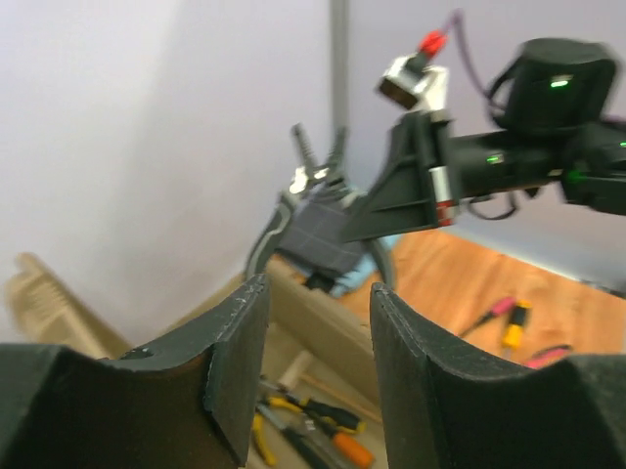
Could you figure out which of pixel (315, 328) and pixel (205, 243) is farther away? Answer: pixel (205, 243)
What's the range from the camera to pixel (257, 346), in cm? Digits only. Answer: 12.7
What's the straight distance from pixel (205, 243) over to pixel (315, 328), in cm? Digits only. Answer: 27.8
the depth at pixel (95, 291), in cm? Digits only. Answer: 57.2
Could you check if pixel (201, 40) is closer to the camera than 120 cm? Answer: yes
What's the z-distance of pixel (310, 308) from the camera, in cm? Digits only. Answer: 60.0
Along the viewing direction, how far away is pixel (304, 254), in cm? Digits only. Answer: 82.0
Give the 3D distance separating pixel (95, 291) and pixel (201, 40). [cm] Digits only. Answer: 40.8
